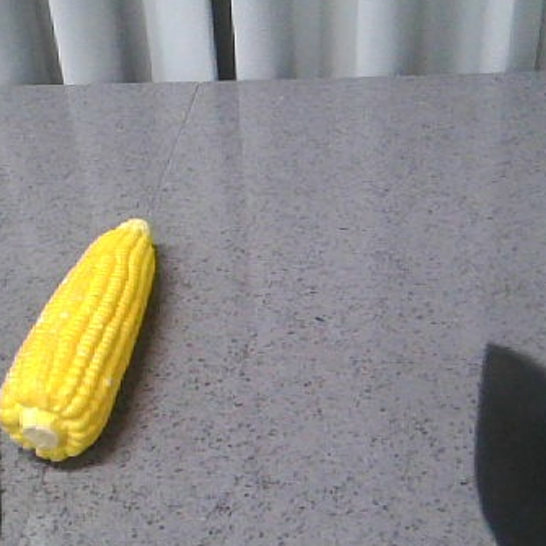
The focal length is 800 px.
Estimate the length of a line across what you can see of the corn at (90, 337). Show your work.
Physical span ≈ 4.9 cm
Opposite edges: (41, 313), (130, 357)
Span in the image = √((130 − 41)² + (357 − 313)²) = 99 px
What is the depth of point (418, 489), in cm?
34.7
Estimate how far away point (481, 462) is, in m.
0.12
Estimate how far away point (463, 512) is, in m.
0.34
